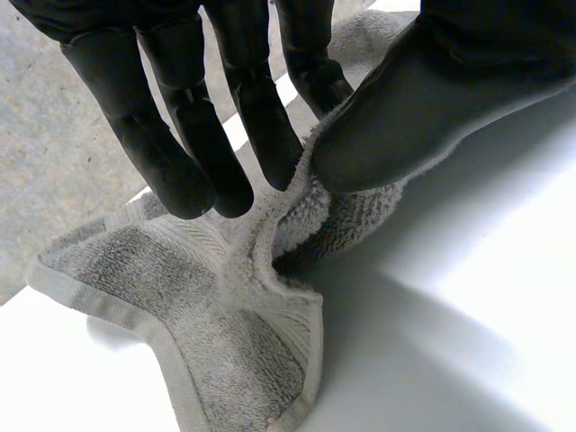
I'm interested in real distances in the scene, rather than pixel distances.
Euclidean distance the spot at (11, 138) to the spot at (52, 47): 6.4 inches
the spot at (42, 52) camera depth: 22.2 inches
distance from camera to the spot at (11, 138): 22.4 inches
